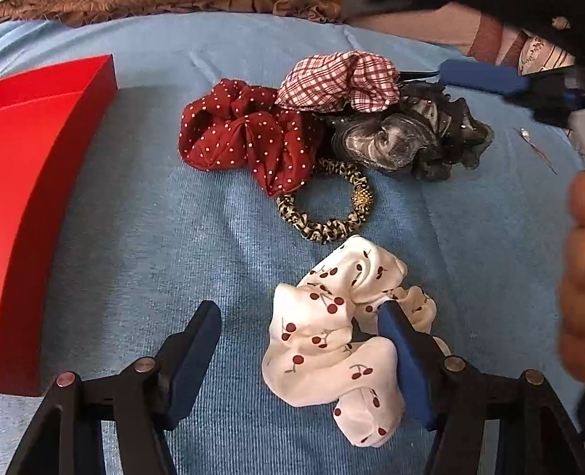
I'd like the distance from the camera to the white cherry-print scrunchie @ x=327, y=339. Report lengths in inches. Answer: 4.1 inches
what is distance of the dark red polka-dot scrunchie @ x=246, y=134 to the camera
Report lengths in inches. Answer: 5.8 inches
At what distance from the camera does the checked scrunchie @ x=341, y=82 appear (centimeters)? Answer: 13.4 centimeters
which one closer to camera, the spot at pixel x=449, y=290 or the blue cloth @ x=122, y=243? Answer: the blue cloth @ x=122, y=243
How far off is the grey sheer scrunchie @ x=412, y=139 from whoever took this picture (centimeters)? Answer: 14.6 centimeters
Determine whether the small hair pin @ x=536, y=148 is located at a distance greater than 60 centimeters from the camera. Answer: no
